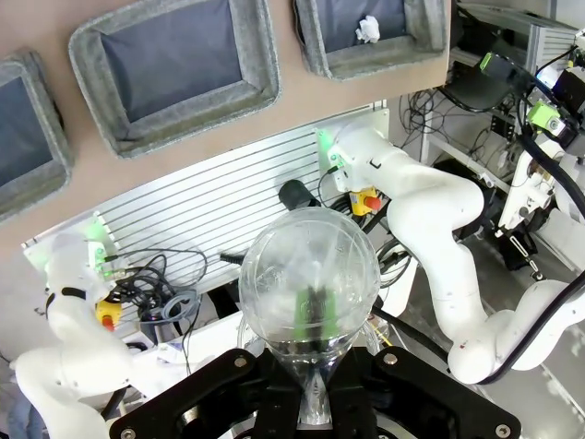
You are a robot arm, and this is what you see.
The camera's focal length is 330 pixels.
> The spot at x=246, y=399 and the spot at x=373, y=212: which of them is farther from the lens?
spot at x=373, y=212
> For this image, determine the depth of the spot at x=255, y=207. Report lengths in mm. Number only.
905
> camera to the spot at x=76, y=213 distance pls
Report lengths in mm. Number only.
541
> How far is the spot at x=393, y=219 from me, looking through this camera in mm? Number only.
659
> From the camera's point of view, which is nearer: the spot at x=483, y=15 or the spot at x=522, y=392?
spot at x=483, y=15
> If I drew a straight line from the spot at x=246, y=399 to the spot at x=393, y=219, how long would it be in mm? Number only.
607
